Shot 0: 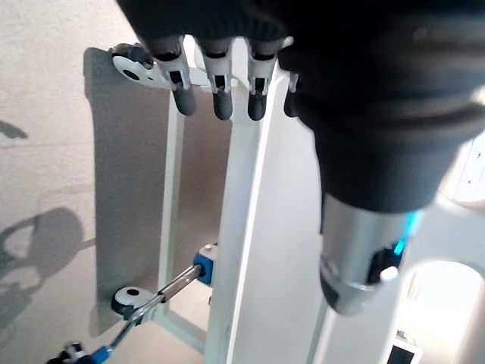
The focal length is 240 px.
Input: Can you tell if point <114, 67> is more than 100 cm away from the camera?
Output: No.
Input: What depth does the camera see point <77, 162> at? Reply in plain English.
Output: Point <77, 162> lies at roughly 55.2 cm from the camera.
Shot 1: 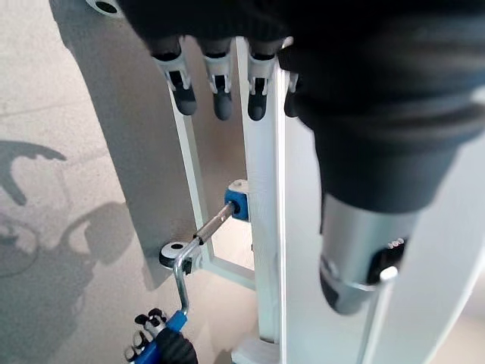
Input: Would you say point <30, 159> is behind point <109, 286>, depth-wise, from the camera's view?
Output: No.
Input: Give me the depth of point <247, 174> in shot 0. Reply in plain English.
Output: In camera coordinates, point <247, 174> in shot 0 has a depth of 31.3 cm.
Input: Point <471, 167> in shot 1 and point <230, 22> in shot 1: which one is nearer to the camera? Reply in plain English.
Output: Between point <471, 167> in shot 1 and point <230, 22> in shot 1, the one closer to the camera is point <230, 22> in shot 1.
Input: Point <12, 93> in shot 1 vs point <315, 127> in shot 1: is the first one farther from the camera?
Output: Yes.
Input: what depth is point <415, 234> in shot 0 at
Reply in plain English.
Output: By my estimate, point <415, 234> in shot 0 is 22.9 cm from the camera.
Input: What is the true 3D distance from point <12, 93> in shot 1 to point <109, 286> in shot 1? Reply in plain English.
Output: The distance from point <12, 93> in shot 1 to point <109, 286> in shot 1 is 46.5 cm.
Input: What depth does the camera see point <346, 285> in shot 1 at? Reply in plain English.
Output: The distance between the lens and point <346, 285> in shot 1 is 8.1 cm.
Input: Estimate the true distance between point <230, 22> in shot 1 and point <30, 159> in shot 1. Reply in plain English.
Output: Point <230, 22> in shot 1 and point <30, 159> in shot 1 are 56.3 cm apart.
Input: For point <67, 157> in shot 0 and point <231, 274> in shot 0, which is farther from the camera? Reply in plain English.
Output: Of point <67, 157> in shot 0 and point <231, 274> in shot 0, the one sitting further away is point <67, 157> in shot 0.
